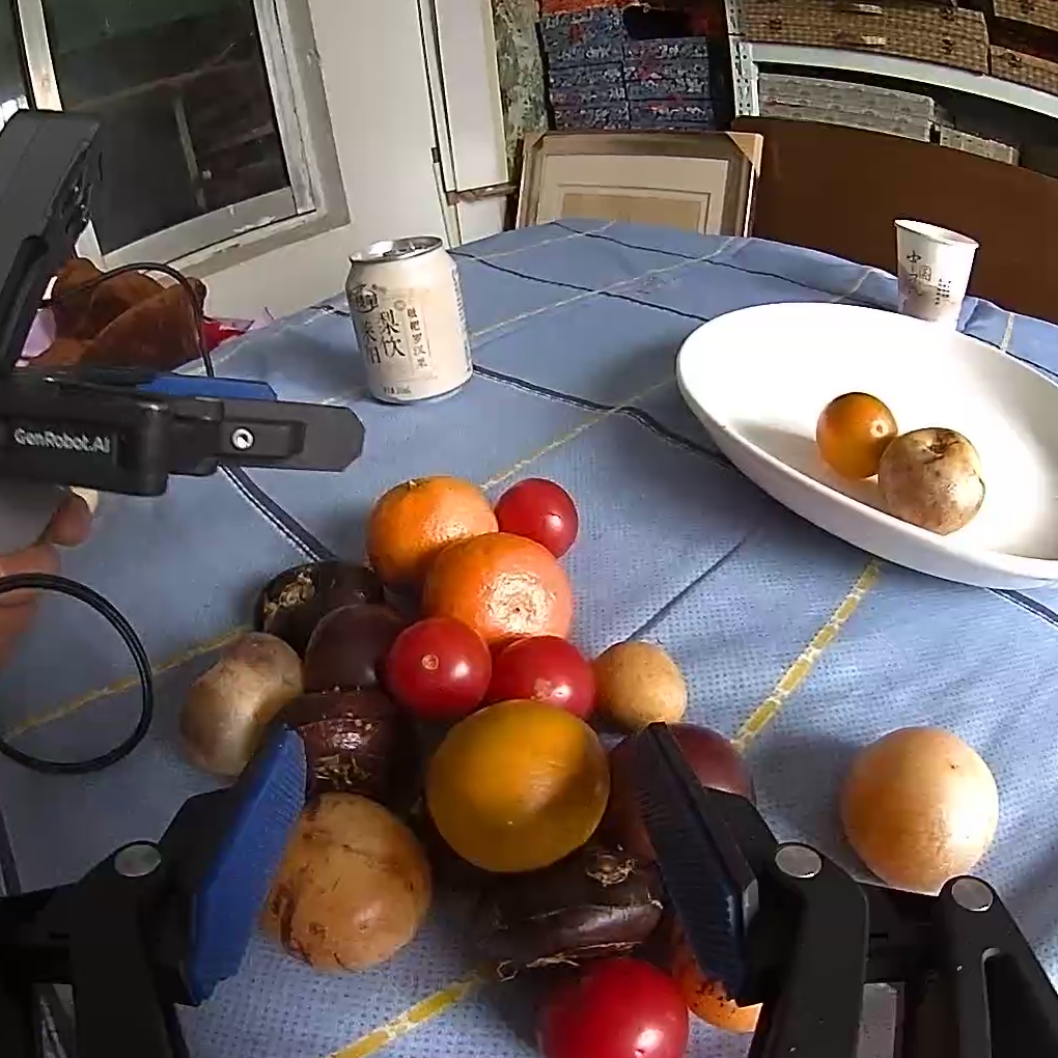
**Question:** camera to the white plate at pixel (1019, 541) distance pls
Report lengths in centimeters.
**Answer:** About 20.3 centimeters.

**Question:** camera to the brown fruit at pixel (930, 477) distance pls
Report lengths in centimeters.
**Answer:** About 19.1 centimeters.

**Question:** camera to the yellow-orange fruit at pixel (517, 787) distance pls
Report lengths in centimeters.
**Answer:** About 11.7 centimeters.

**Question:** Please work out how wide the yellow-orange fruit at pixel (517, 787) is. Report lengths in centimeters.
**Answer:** Approximately 3.8 centimeters.

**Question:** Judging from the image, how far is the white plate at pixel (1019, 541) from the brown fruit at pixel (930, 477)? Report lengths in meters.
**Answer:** About 0.074 meters, straight-line.

